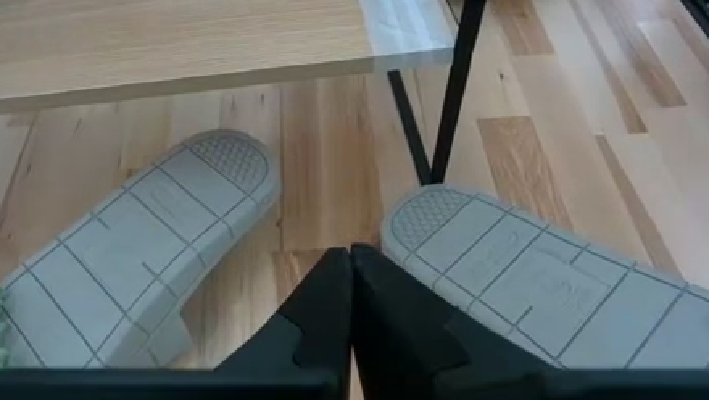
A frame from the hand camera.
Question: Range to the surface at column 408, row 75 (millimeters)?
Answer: About 473 millimeters

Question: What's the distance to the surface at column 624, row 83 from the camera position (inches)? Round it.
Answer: About 19 inches

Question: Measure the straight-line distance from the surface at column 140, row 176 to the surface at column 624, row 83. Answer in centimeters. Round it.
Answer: About 41 centimeters

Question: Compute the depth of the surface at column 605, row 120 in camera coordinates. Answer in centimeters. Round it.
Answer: About 44 centimeters

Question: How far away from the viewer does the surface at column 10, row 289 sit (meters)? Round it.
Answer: About 0.29 meters

